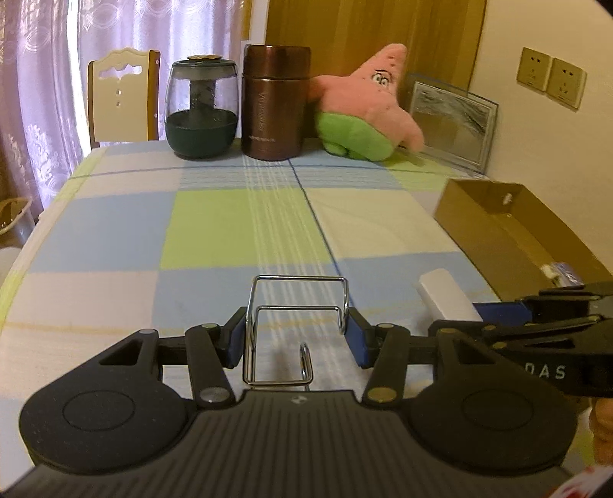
Measured from the camera, the surface at <334, 290> is 26 cm away.
For the surface at <518, 224> versus the surface at <164, 40>, the deeper object is the surface at <164, 40>.
In this photo, of the surface at <251, 50> and the surface at <225, 139>, the one closer to the camera is the surface at <251, 50>.
From the viewpoint of this photo, the surface at <272, 223> is 33 cm away.
